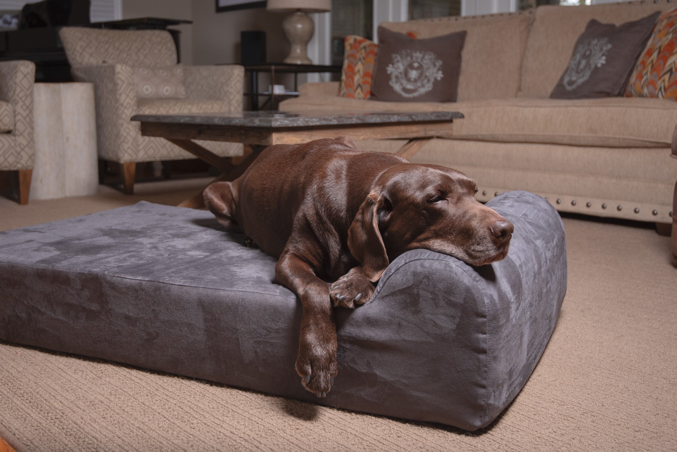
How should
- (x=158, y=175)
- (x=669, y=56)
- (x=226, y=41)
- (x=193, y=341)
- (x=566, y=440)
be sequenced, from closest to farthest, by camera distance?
(x=566, y=440) → (x=193, y=341) → (x=669, y=56) → (x=158, y=175) → (x=226, y=41)

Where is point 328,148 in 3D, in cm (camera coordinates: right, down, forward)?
(-3, -20, 154)

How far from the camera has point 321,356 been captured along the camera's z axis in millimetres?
1188

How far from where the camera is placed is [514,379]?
49.1 inches

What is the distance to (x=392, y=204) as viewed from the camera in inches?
48.3

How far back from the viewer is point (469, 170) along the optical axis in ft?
11.5

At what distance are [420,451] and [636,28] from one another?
10.3ft

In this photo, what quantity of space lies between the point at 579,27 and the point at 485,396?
3362mm

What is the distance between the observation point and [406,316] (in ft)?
3.89

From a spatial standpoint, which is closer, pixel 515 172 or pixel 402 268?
pixel 402 268

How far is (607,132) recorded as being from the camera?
296 centimetres

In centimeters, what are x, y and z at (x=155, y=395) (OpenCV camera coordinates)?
(-41, 38, 136)

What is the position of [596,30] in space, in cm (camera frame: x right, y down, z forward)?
(155, -117, 364)

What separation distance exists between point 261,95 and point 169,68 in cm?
176

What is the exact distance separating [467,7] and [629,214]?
281cm

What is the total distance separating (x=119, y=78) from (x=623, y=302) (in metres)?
3.14

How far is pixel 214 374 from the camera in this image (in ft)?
4.59

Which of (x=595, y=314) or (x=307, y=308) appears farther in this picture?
(x=595, y=314)

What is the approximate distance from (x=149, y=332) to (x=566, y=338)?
1107 mm

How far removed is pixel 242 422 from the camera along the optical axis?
1.25 meters

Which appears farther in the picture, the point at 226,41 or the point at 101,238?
the point at 226,41

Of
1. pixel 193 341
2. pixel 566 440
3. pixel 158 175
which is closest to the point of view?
pixel 566 440

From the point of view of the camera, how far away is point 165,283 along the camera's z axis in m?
1.40
